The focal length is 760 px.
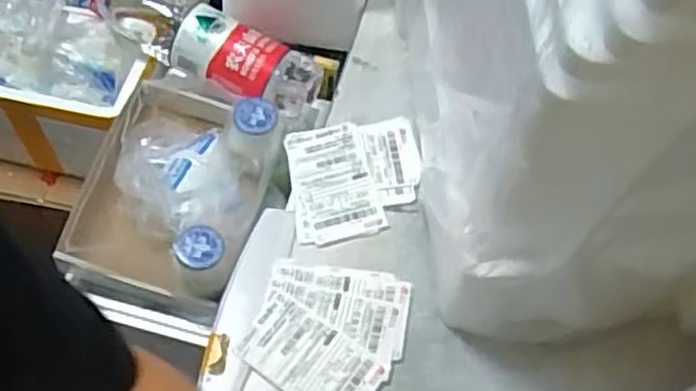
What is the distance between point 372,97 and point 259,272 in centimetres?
24.6

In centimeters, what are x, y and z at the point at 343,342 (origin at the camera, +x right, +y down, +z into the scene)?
(-0.5, 13.6, 70.2)

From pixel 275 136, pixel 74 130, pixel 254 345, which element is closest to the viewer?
pixel 254 345

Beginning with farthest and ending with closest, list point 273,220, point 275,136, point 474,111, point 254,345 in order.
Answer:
point 275,136 > point 273,220 > point 254,345 > point 474,111

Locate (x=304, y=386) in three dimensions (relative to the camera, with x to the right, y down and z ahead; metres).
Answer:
(-0.040, 0.173, 0.684)

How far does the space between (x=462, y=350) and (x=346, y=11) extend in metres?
0.435

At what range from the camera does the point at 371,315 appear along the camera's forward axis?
0.714 metres

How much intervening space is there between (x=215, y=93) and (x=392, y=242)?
27.9cm

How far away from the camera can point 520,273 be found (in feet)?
1.937

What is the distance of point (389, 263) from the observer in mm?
744

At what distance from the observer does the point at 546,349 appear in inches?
27.51

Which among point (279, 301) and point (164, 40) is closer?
point (279, 301)

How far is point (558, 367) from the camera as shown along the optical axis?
27.48 inches

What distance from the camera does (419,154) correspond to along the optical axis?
0.807 metres

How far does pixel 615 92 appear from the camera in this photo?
0.346 meters

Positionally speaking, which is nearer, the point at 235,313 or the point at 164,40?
the point at 235,313

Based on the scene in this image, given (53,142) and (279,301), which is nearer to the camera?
(279,301)

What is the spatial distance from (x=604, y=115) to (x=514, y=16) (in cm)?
8.7

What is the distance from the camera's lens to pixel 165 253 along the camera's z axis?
0.806m

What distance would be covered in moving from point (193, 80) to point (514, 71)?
1.801 ft

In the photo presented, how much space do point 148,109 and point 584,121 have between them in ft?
2.047

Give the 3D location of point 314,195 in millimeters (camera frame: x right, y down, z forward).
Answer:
(-35, 0, 776)

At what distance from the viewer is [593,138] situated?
0.381m
